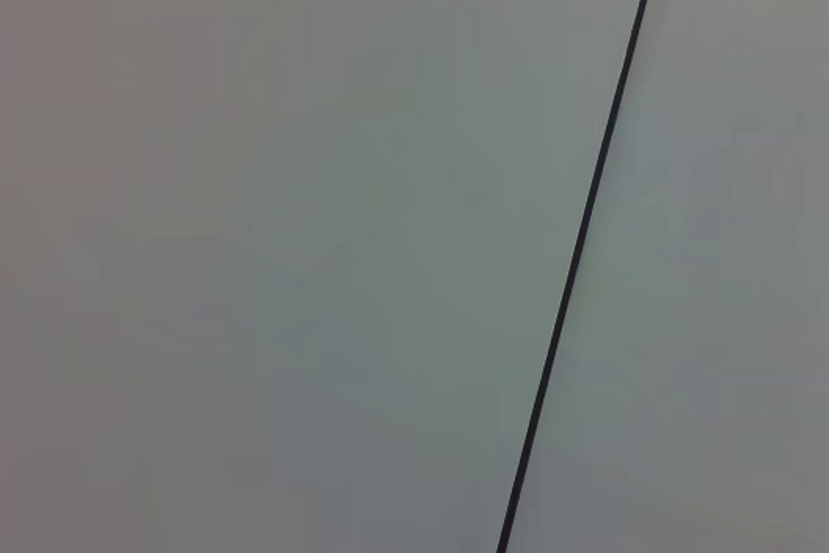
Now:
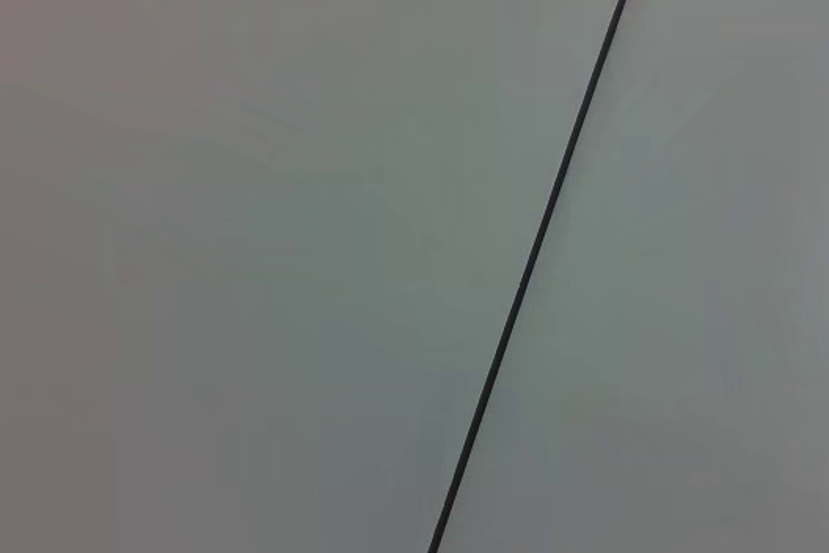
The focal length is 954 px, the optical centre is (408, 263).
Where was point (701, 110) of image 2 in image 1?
[710, 180]
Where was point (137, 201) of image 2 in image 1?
[149, 312]
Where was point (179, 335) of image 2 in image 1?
[199, 448]
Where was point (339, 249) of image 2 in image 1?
[356, 346]
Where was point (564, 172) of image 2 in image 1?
[578, 251]
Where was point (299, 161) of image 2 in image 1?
[310, 259]
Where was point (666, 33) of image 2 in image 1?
[668, 105]
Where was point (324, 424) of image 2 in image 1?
[352, 533]
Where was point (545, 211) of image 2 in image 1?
[562, 293]
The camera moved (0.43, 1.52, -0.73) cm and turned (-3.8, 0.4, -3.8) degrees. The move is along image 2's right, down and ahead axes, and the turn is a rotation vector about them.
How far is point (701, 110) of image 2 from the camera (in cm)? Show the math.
Same point in image 1: (710, 180)
Lens distortion: small
With the camera's turn undone = (710, 180) rotated by (3.8, -0.4, 3.8) degrees = (712, 136)
Shift in y = 136 - 110 = 26 px
Pixels from centre = 136 - 263 = -127 px
Depth = (focal length × move down - pixels from centre × move ahead) / shift = (954 × 1.52 - (-127) × (-0.73)) / 26 = (1450.08 - 92.71) / 26 = 1357.37 / 26 = 52.2 cm
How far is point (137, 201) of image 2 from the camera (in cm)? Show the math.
Same point in image 1: (149, 312)
Lens distortion: small
With the camera's turn undone = (149, 312) rotated by (3.8, -0.4, 3.8) degrees = (141, 231)
Shift in y = 231 - 201 = 30 px
Pixels from centre = 231 - 263 = -32 px
Depth = (focal length × move down - pixels from centre × move ahead) / shift = (954 × 1.52 - (-32) × (-0.73)) / 30 = (1450.08 - 23.36) / 30 = 1426.72 / 30 = 47.6 cm
